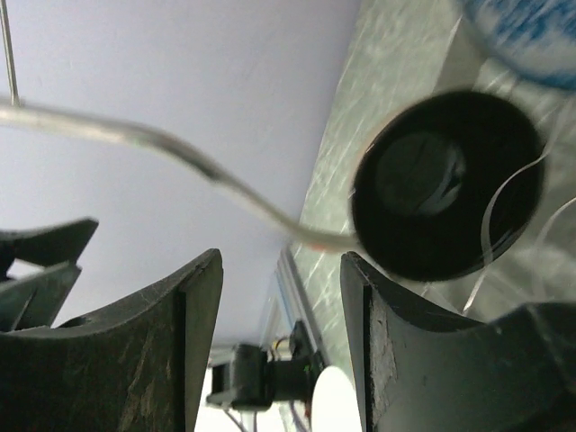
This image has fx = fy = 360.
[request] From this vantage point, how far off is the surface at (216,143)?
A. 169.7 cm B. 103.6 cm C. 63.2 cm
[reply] C
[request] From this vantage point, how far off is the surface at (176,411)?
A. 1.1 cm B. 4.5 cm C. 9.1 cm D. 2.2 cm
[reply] C
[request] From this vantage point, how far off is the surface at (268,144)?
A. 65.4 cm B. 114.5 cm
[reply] A
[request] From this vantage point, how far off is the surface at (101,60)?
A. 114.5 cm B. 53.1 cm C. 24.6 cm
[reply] B
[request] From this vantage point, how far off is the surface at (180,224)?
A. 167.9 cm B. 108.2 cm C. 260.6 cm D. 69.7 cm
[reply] D
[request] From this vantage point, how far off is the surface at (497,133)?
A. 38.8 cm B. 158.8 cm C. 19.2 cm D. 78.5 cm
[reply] C
